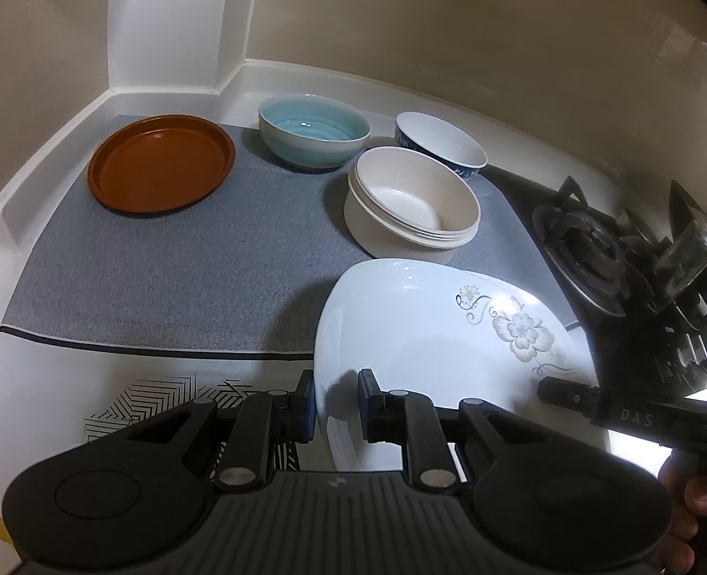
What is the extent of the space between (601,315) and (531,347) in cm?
21.4

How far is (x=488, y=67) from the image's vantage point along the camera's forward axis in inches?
17.47

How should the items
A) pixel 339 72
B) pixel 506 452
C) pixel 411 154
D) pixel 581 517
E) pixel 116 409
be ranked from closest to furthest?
pixel 581 517 < pixel 506 452 < pixel 116 409 < pixel 411 154 < pixel 339 72

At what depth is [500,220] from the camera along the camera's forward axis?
0.37 metres

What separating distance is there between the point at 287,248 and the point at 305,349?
9.0 centimetres

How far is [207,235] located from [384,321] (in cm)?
15.6

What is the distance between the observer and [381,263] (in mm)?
207

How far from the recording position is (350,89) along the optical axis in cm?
46.5

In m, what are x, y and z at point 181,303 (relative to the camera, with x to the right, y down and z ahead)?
(-0.115, 0.010, 0.208)

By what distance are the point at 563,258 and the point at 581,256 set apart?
1.19 inches

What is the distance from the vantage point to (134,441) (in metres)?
0.06

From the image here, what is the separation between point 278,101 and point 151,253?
0.741 ft

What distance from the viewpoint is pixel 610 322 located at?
0.34 meters

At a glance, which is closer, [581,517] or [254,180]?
[581,517]

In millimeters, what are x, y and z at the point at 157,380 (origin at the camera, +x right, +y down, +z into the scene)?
(-115, 54, 171)

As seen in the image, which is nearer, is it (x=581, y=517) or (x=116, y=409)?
(x=581, y=517)

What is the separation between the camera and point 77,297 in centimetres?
18.2

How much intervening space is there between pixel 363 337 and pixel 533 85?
568 mm

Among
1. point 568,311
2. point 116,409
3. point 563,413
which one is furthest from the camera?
point 568,311

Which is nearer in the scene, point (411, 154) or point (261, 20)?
point (411, 154)

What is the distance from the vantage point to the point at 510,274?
1.056 feet

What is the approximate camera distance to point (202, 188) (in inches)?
10.84

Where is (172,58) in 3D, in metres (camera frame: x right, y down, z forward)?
(-0.203, -0.264, 0.285)
